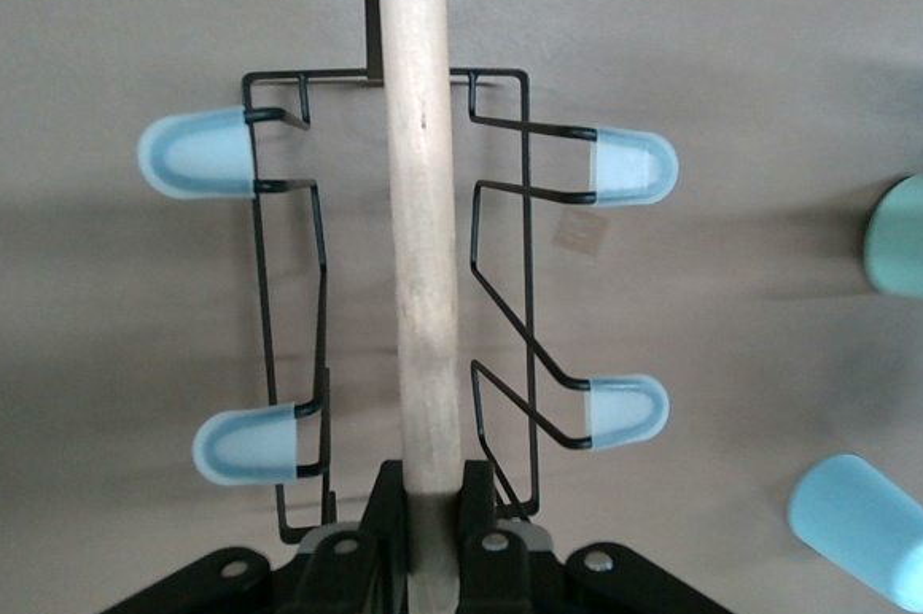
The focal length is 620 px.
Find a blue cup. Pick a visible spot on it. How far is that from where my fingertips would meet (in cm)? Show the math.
Where the fingertips would meet: at (437, 496), depth ≈ 16.4 cm
Blue cup: at (850, 514), depth ≈ 40.3 cm
Ahead = object depth - fingertip depth = 40.3 - 16.4 = 23.9 cm
Right of the fingertips ≈ 25.7 cm
Down from the fingertips ≈ 10.4 cm
Distance = √(ahead² + right² + down²) = √(23.9² + 25.7² + 10.4²) = 36.6 cm
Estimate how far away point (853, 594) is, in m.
0.488
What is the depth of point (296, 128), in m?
0.304
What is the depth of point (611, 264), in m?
0.366
